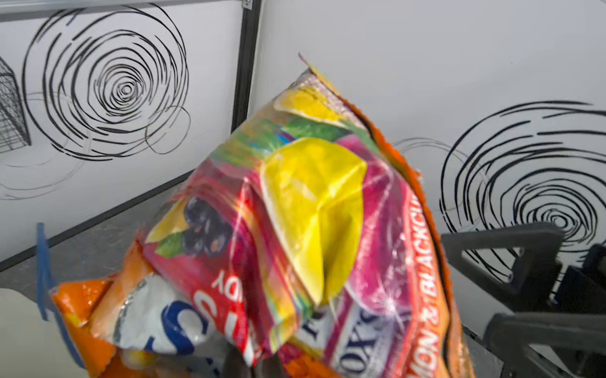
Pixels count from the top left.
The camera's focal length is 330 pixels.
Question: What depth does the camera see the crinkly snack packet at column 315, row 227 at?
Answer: 8.0 centimetres

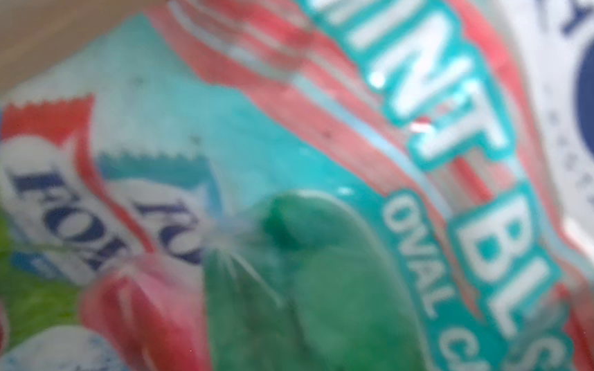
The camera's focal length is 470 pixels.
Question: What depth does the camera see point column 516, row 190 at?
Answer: 6.0 centimetres

